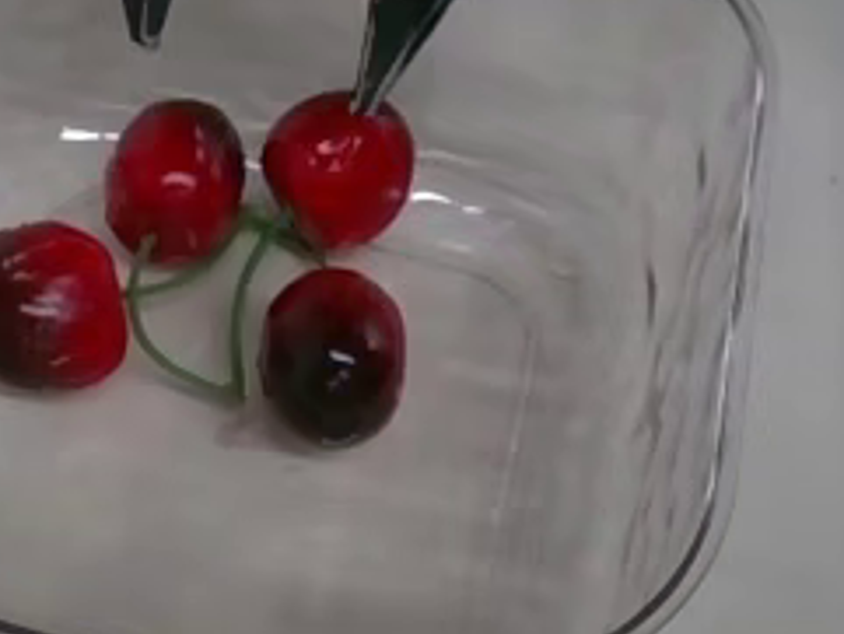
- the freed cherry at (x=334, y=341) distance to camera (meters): 0.24
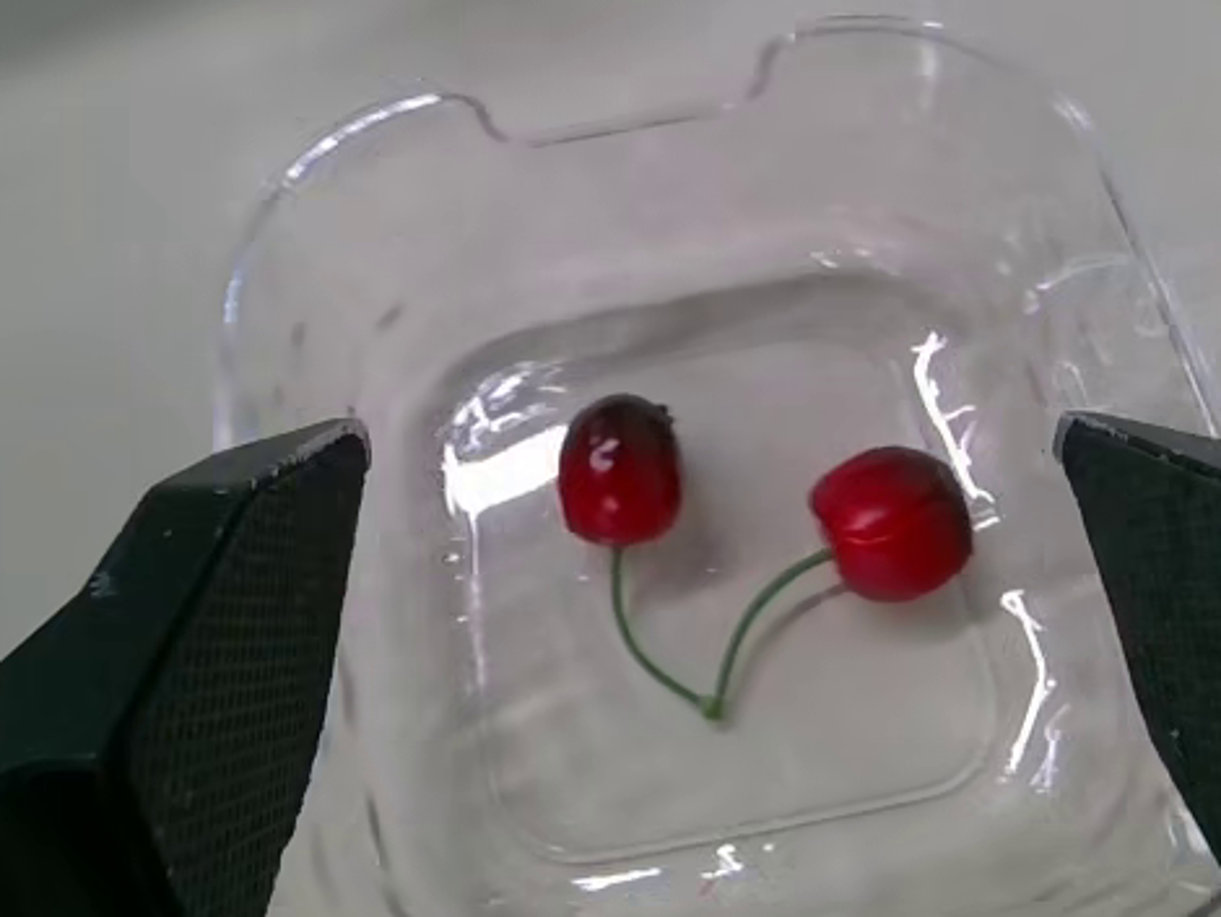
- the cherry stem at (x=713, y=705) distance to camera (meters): 0.21
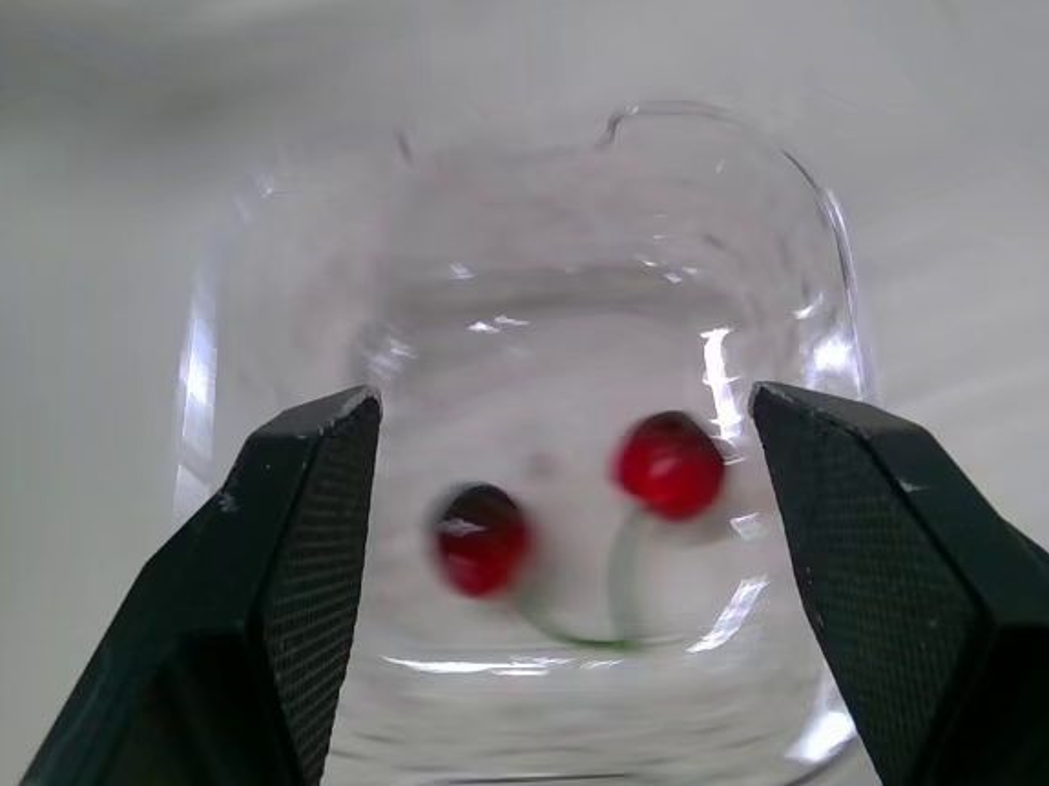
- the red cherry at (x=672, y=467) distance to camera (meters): 0.19
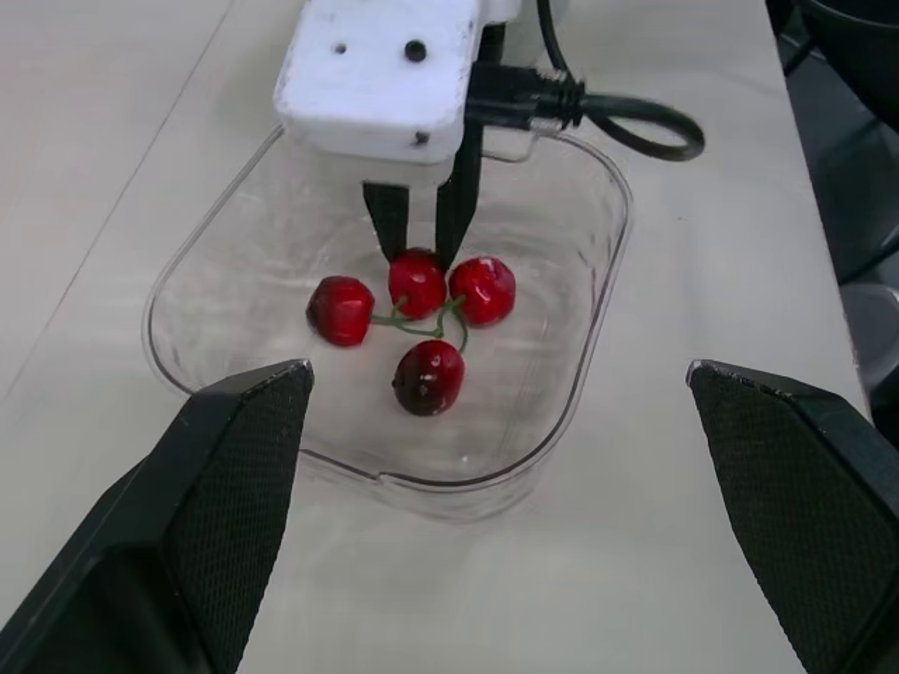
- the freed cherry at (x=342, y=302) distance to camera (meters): 0.24
